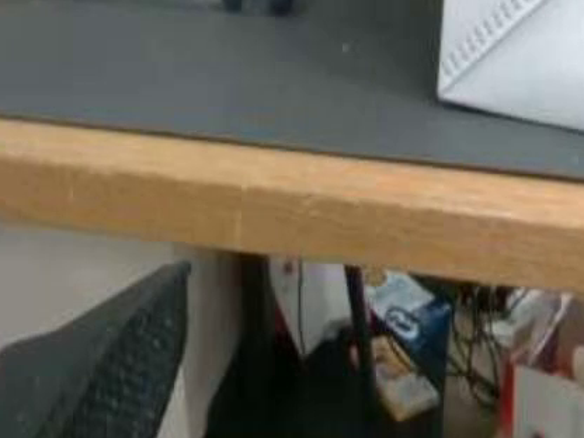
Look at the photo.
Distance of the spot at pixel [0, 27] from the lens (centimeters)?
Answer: About 41.8 cm.
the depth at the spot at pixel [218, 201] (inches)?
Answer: The depth is 10.1 in.
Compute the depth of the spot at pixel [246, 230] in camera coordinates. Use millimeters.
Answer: Approximately 259 mm.
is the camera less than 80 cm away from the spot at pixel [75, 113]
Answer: Yes.
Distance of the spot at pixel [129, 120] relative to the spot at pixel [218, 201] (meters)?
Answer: That's roughly 0.063 m.
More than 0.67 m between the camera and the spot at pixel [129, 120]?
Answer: No.
